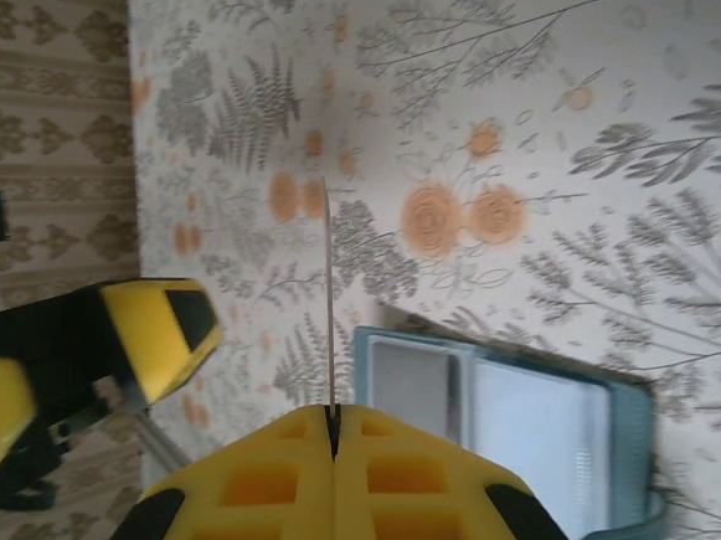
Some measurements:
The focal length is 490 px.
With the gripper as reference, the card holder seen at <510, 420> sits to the right.
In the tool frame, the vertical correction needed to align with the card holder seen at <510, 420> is 4.0 inches down.
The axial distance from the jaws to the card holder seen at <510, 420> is 4.1 inches.
